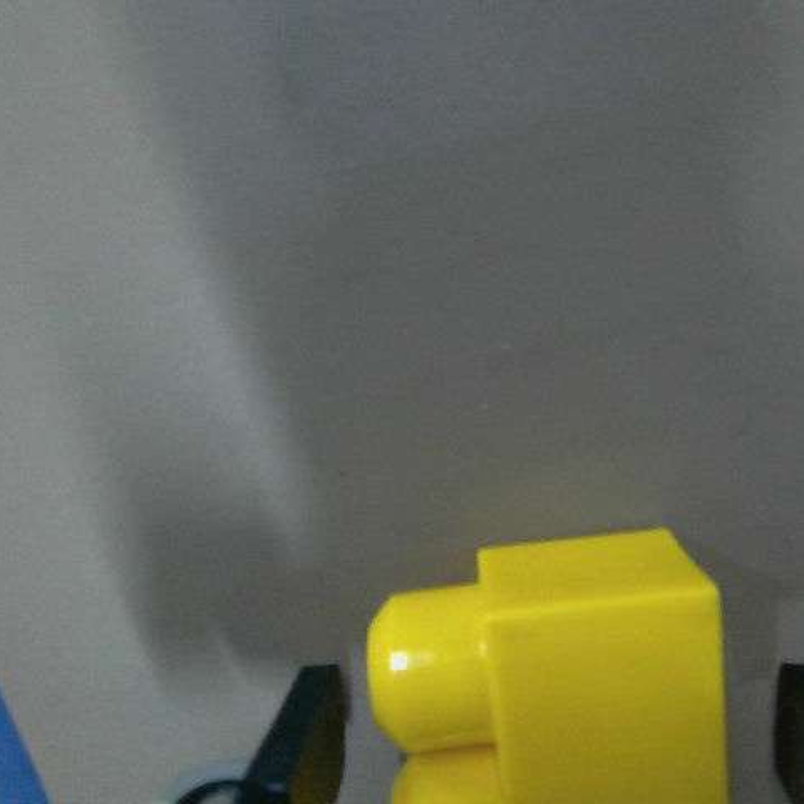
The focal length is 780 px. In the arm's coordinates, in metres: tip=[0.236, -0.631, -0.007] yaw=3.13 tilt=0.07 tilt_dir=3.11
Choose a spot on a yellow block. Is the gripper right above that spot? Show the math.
Yellow block: at (573, 665)
Spot straight below the gripper: (565, 683)
Gap right in the picture ≈ -0.003 m
Gap up in the picture ≈ 0.020 m
Picture right, in the arm's axes = (cos(yaw), sin(yaw)) = (cos(3.13), sin(3.13)) = (-1.000, 0.012)
Picture up, in the arm's axes = (-sin(yaw), cos(yaw)) = (-0.012, -1.000)
Move = gap right × picture right + gap up × picture up = -0.003 × (-1.000, 0.012) + 0.020 × (-0.012, -1.000) = (0.003, -0.020) m
Goal = tip + move = (0.236, -0.631) + (0.003, -0.020) = (0.239, -0.651) m
Length of the move = √(0.003² + (-0.020)²) = 0.02022 m
Lined up (within 0.02 m)? 0.02022 ≥ 0.02, so no
